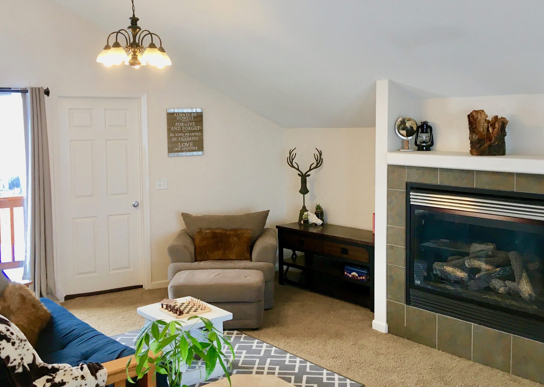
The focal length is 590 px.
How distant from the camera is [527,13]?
3049 mm

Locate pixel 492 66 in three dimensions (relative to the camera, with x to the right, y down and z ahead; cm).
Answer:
(136, -78, 367)

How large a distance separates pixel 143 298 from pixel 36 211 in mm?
1274

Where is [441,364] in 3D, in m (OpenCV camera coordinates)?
(1.15, 1.16, 4.02)

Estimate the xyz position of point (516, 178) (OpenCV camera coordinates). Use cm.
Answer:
(154, -9, 374)

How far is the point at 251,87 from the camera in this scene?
5617 millimetres

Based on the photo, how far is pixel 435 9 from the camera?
3275mm

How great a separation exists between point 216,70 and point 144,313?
253 cm

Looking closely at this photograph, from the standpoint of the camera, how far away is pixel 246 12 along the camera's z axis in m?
4.12

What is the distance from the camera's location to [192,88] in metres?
5.93

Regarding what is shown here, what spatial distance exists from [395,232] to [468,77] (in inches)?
49.7

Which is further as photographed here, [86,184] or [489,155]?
[86,184]

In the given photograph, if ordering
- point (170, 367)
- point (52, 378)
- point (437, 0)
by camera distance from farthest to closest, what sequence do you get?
point (437, 0) → point (52, 378) → point (170, 367)

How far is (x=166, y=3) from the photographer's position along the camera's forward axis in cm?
447

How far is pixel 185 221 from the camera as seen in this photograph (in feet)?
18.7

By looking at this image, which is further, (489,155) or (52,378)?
(489,155)

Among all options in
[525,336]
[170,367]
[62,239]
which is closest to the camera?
[170,367]

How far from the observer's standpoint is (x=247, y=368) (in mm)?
3989

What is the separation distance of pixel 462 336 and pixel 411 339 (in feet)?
1.47

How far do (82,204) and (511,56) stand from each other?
3.92 metres

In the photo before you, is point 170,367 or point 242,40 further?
point 242,40

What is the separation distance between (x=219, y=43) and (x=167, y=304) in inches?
85.8

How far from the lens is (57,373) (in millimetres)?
2326
